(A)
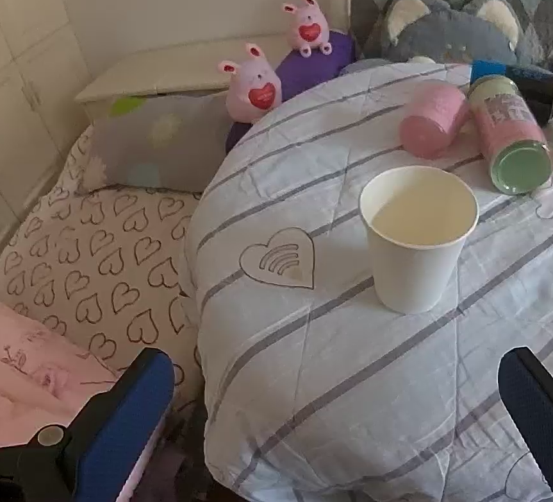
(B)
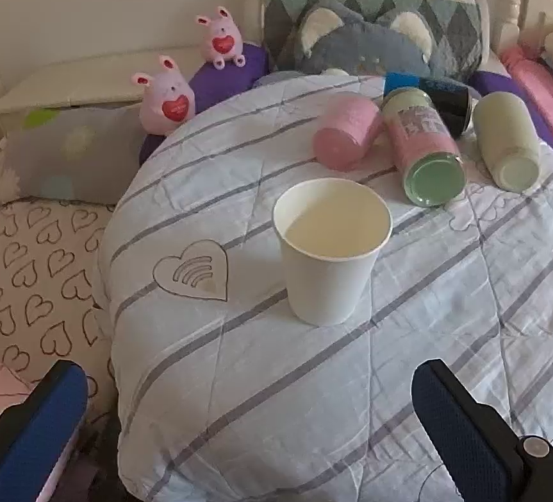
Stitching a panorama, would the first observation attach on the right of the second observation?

no

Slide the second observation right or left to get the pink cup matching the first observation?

right

